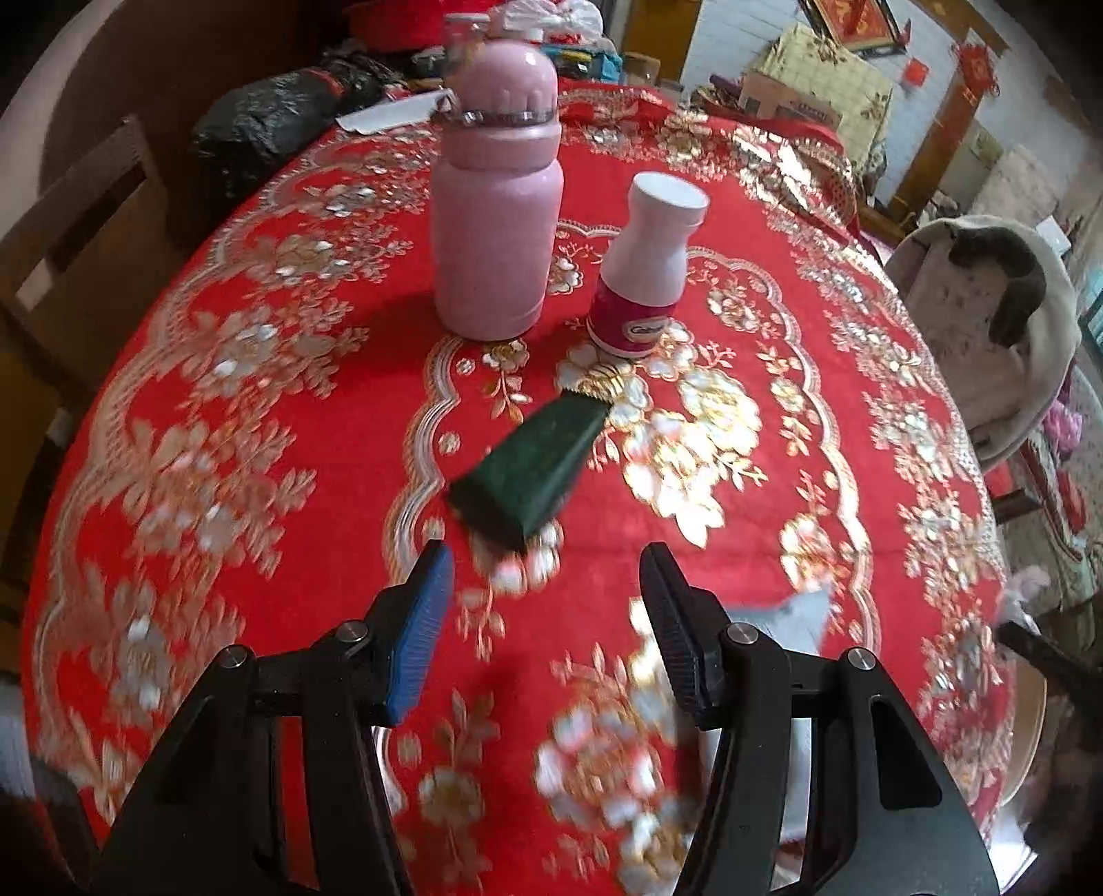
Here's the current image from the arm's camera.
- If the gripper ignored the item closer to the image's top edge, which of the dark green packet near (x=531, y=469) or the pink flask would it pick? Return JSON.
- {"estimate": "the dark green packet"}
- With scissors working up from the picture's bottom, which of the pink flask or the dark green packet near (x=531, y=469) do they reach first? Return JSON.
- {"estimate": "the dark green packet"}
